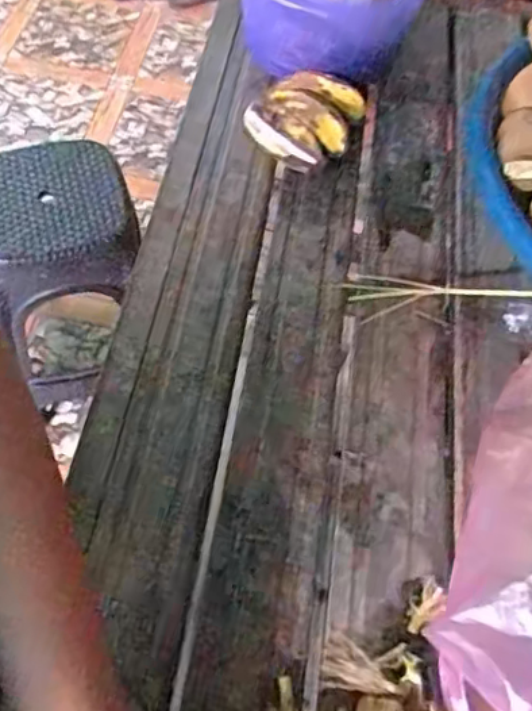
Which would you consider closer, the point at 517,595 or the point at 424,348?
the point at 517,595

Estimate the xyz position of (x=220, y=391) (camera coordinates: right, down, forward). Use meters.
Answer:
(-0.034, 0.026, 0.570)

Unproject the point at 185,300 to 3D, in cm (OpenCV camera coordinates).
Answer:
(-6.5, -4.5, 60.6)

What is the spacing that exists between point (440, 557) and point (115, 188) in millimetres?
935

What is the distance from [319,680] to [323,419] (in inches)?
6.76

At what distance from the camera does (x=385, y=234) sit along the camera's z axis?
2.166 ft

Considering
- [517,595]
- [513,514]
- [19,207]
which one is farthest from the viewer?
[19,207]

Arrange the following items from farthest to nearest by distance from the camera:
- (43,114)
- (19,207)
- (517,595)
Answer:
(43,114)
(19,207)
(517,595)

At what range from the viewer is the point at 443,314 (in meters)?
0.61

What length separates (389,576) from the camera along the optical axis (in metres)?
0.50

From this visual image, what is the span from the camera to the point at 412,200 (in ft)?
2.23

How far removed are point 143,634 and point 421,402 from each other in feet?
0.83

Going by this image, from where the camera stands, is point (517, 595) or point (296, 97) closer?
point (517, 595)

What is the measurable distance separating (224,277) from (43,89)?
1582 millimetres

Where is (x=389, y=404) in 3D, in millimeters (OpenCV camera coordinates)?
(90, 35, 572)

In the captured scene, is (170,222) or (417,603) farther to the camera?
(170,222)

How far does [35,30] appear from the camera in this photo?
2.12 m

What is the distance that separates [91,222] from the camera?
1252 millimetres

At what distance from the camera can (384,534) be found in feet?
1.71

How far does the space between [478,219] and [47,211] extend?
82.1cm

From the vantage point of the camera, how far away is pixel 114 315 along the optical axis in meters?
1.65

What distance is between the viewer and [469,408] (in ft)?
1.89

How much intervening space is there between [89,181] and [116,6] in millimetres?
1223
